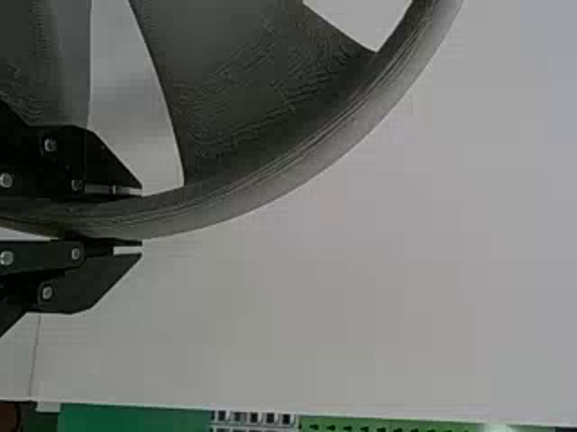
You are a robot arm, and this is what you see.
Distance, the surface at 321,231 to the surface at 47,99?
[1] 19.3 inches
[2] 9.4 inches
[2] 9.4 inches
Camera distance of the surface at 393,285?
[1] 25.7 inches
[2] 13.4 inches
[3] 3.6 inches
[4] 7.0 inches
[2] 13.4 inches
I'm trying to tell which is farther from the camera, the surface at 251,285 or the surface at 47,99.
[1] the surface at 251,285
[2] the surface at 47,99
[1] the surface at 251,285
Depth of the surface at 291,272 from the viewer?
[1] 110.2 inches
[2] 13.5 inches
[3] 54.7 inches
[4] 27.2 inches
[2] 13.5 inches
Work out how far the surface at 462,62 is from the camera's viewpoint.
[1] 14.6 inches
[2] 27.3 inches
[1] 14.6 inches
